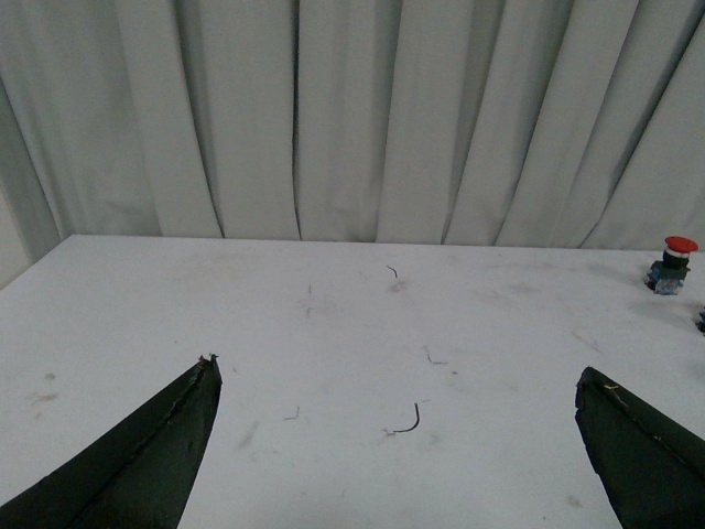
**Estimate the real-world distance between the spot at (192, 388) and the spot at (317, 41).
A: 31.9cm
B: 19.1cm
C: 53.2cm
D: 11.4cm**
C

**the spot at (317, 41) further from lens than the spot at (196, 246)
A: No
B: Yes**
A

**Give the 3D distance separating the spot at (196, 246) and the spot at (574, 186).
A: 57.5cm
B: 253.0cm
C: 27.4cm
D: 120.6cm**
A

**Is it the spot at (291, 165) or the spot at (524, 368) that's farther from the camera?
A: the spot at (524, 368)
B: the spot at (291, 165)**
B

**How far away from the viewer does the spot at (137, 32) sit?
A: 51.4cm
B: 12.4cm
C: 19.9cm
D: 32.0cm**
A

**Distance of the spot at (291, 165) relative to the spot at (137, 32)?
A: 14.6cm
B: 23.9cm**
B

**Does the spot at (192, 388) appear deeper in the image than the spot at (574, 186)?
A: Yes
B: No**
B

